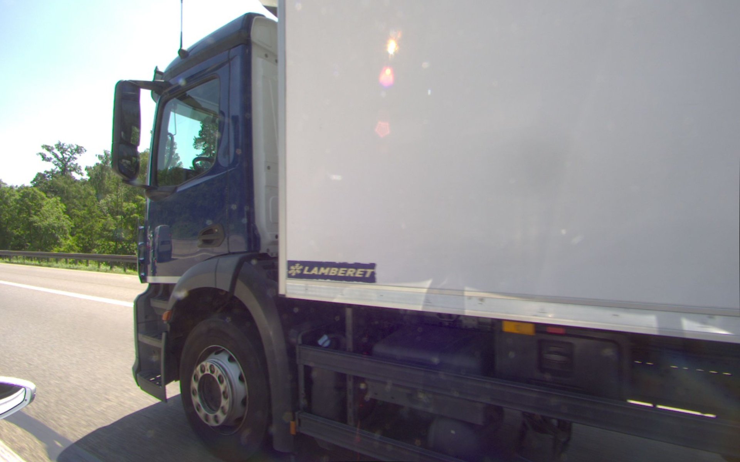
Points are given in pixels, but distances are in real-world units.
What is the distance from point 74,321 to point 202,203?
20.3 feet

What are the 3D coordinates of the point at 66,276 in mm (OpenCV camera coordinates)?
(-12261, 1486, 15242)

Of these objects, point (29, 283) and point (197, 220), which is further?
point (29, 283)

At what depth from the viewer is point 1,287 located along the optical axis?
11610 mm

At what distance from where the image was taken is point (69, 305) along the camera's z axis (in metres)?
8.66

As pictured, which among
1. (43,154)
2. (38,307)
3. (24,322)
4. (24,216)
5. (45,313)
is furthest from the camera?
(43,154)

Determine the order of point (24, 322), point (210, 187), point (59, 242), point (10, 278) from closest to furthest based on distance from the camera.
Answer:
point (210, 187), point (24, 322), point (10, 278), point (59, 242)

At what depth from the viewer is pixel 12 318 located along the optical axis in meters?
7.21

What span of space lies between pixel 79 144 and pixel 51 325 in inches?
3382

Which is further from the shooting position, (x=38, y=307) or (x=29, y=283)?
(x=29, y=283)

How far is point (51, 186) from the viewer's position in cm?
6760

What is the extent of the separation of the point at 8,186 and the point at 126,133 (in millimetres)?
70678

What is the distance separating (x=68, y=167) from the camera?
73.1m

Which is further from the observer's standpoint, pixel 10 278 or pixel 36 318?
pixel 10 278

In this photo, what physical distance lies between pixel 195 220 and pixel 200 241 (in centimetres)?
15

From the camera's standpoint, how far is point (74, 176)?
63.9m

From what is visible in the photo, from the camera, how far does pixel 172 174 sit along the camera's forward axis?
2.99m

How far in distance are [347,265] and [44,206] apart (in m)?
69.2

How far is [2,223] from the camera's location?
58.0 meters

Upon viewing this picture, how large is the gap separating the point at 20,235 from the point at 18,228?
2788mm

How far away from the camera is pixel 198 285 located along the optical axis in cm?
255

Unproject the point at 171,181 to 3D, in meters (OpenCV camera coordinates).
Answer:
(-1.55, -0.43, 2.96)

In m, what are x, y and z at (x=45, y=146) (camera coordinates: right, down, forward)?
(-60.15, -16.21, 69.95)
